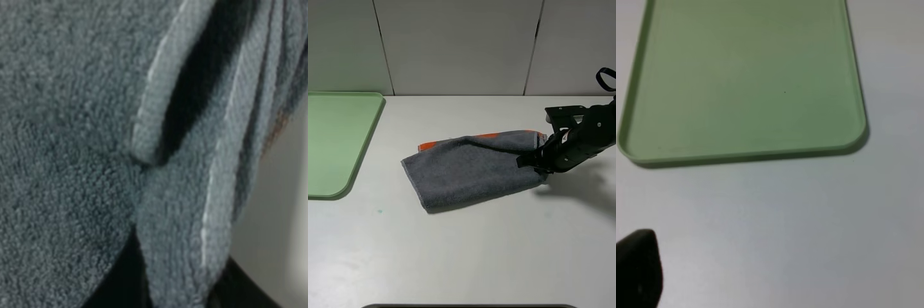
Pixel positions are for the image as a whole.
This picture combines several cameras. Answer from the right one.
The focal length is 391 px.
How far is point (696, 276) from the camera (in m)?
0.359
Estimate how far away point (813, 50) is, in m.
0.499
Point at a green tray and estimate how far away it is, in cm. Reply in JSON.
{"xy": [745, 77], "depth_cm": 47.9}
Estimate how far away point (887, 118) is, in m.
0.443
